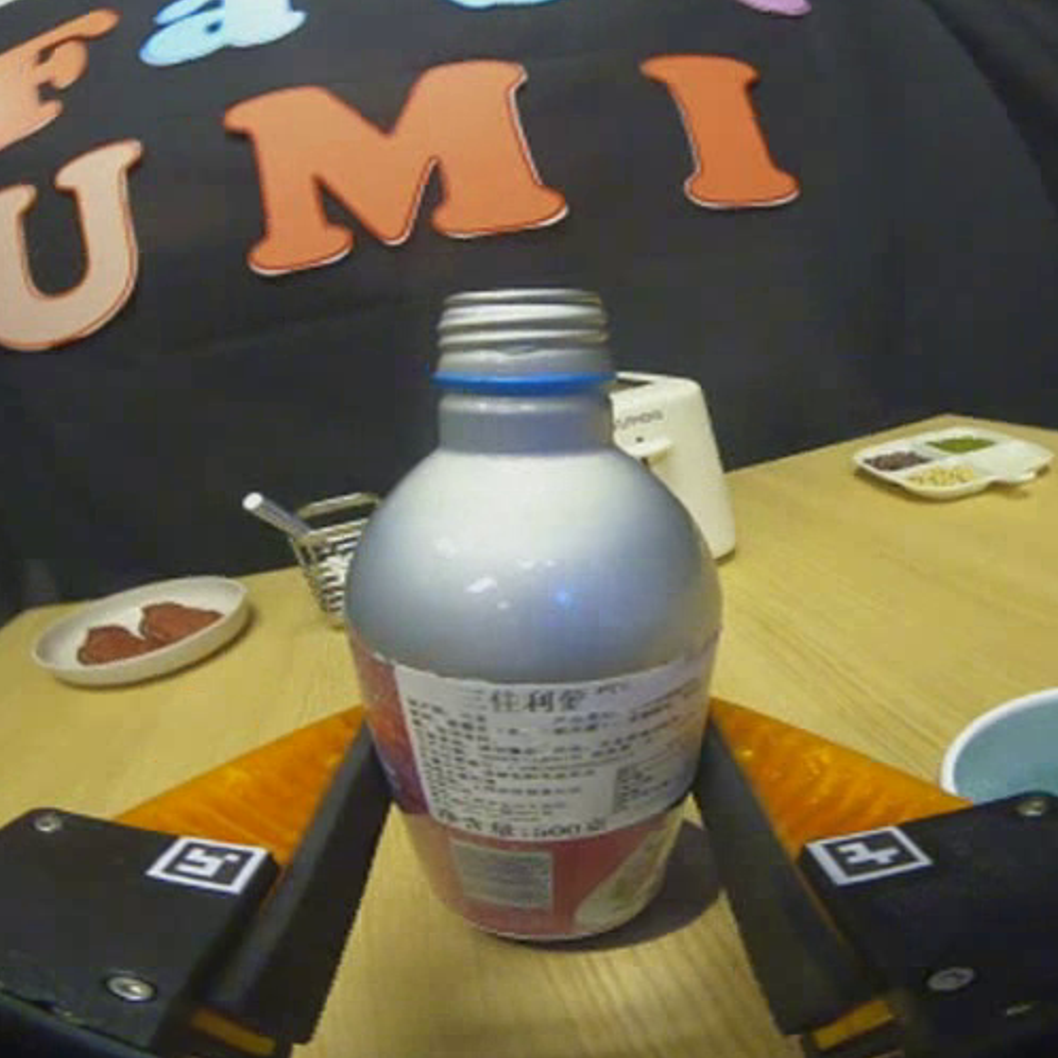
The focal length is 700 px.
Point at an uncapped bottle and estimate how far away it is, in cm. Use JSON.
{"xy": [530, 632], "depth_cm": 9.4}
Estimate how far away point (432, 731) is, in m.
0.102
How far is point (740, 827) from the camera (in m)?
0.092
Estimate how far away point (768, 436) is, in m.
0.725
